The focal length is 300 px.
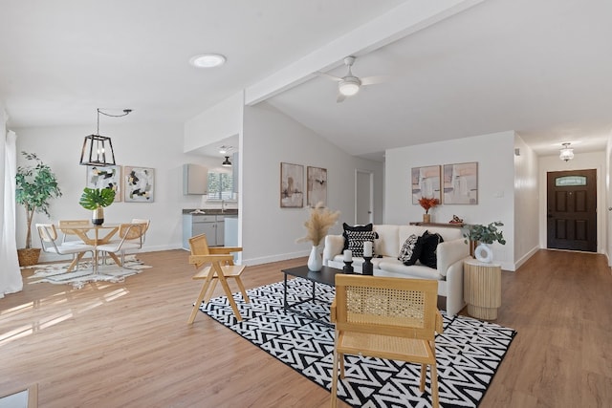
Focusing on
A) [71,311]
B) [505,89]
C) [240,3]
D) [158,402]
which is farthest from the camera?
[505,89]

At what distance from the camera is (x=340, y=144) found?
695 cm

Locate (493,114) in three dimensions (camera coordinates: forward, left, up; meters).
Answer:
(4.65, -2.91, 1.39)

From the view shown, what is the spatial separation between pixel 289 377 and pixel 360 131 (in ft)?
16.7

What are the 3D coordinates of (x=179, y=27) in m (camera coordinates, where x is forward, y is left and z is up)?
(2.73, 1.15, 1.61)

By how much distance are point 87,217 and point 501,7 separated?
715 centimetres

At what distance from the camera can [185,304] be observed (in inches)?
129

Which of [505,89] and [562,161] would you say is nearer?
[505,89]

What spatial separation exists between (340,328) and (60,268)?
5.35 meters

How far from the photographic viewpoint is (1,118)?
11.0 feet

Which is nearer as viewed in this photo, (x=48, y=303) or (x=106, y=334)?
(x=106, y=334)

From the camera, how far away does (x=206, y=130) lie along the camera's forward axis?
627cm

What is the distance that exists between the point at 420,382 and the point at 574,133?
5.80 metres

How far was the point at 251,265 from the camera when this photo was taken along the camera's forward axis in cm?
527

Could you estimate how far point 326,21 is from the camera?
3053mm

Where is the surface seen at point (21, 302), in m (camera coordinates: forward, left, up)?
(3.29, 3.12, -1.08)

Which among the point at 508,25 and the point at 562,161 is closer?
the point at 508,25

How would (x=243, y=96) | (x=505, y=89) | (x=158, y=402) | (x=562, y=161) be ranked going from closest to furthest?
(x=158, y=402), (x=505, y=89), (x=243, y=96), (x=562, y=161)

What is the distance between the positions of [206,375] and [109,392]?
0.54 m

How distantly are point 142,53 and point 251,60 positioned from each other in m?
1.24

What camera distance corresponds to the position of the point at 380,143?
258 inches

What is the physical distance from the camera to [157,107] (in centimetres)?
526

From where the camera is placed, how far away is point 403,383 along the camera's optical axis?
1.85 meters
